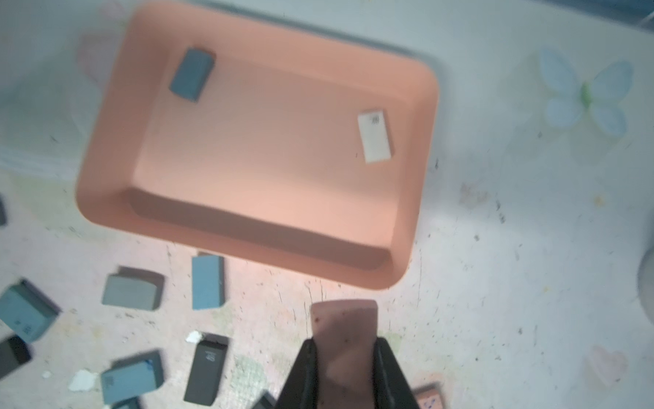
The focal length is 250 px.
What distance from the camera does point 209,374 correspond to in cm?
22.3

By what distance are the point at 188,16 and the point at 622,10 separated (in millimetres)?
469

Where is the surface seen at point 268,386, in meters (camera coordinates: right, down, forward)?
(-0.053, 0.156, 0.229)

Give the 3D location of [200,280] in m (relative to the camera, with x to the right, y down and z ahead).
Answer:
(-0.115, 0.065, 0.232)

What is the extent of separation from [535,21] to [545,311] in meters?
0.296

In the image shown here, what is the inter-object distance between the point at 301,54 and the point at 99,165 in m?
0.206

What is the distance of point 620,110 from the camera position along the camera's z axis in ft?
0.839

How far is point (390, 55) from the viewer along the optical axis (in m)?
0.230

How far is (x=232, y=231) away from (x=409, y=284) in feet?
0.587

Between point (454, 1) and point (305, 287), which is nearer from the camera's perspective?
point (305, 287)

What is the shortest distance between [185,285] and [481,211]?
299 mm

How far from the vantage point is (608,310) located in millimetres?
231

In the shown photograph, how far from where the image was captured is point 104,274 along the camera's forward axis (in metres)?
0.244

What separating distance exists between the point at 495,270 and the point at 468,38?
0.770 feet

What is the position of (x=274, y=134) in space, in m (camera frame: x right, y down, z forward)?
(-0.053, -0.066, 0.256)

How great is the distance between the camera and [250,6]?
276 mm

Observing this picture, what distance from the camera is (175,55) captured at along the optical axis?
10.63 inches

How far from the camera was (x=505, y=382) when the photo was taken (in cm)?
22.5

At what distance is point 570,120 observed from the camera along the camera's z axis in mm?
255

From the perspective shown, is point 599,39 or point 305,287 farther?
point 599,39
